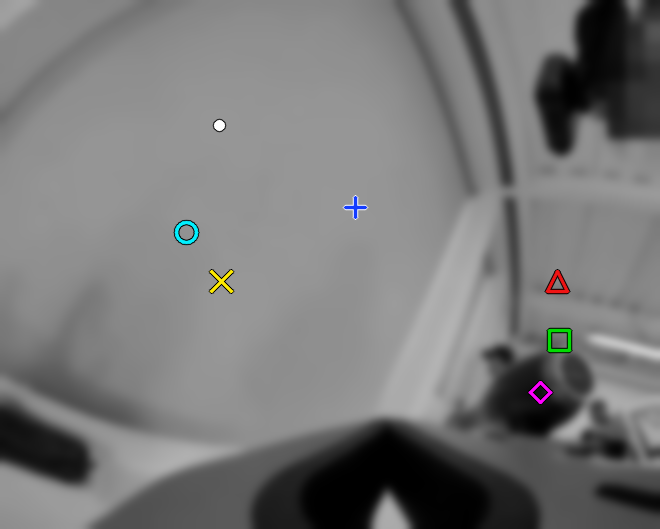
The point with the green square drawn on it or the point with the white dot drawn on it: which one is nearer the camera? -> the point with the white dot drawn on it
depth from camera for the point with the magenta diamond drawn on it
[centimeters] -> 14 cm
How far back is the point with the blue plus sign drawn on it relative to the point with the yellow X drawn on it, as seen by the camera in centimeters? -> 29 cm
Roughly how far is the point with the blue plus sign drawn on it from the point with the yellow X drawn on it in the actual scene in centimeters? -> 51 cm
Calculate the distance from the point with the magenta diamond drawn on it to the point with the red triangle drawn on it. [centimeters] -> 311 cm
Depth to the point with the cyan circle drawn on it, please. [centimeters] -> 50 cm
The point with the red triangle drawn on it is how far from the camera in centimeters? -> 199 cm
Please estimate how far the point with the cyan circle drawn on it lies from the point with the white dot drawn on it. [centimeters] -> 25 cm
